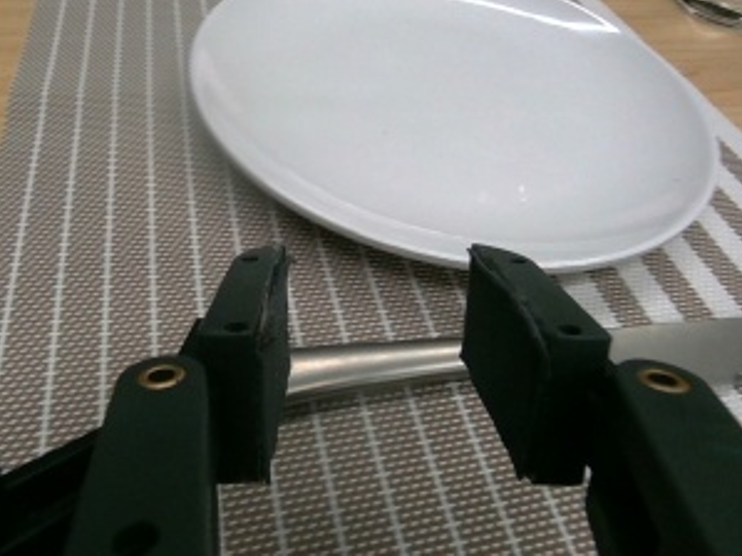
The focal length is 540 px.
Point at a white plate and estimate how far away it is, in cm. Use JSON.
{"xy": [428, 103], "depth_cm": 31.8}
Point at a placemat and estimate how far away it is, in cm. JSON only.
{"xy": [122, 217], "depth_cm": 23.1}
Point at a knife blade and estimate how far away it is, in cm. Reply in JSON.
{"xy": [728, 351], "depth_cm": 22.2}
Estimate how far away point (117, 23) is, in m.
0.330
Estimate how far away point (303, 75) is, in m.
0.301
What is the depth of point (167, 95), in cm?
29.1
